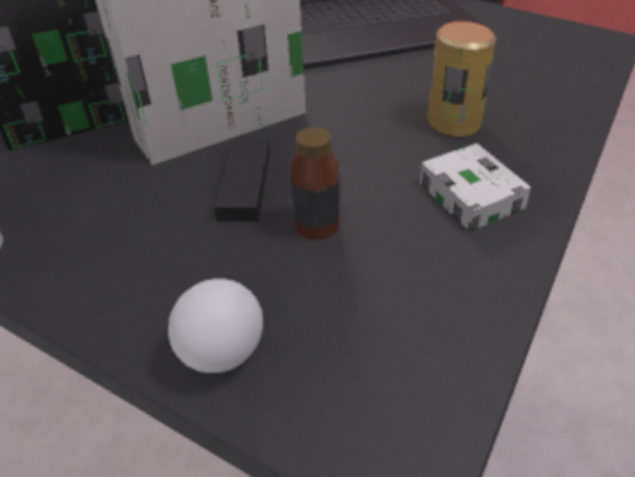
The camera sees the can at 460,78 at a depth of 24.0 in.
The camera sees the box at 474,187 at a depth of 21.9 in.
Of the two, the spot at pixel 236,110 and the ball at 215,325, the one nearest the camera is the ball at 215,325.
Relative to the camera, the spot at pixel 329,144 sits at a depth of 19.4 in.
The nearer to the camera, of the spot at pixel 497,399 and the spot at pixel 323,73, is the spot at pixel 497,399.
